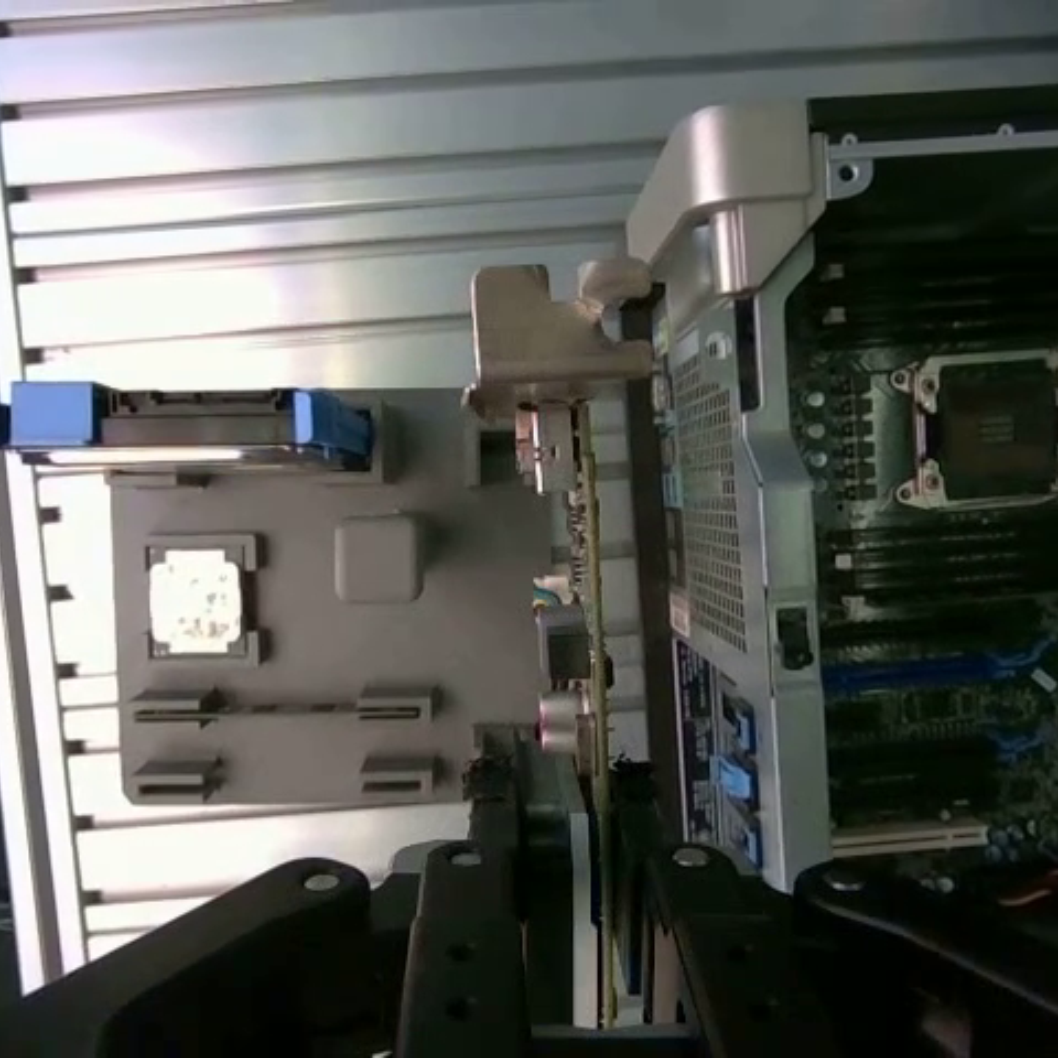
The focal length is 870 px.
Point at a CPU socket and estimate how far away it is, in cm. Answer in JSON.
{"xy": [992, 413], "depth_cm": 42.1}
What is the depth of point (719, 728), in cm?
43.0
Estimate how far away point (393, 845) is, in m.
0.450
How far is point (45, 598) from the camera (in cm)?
44.0
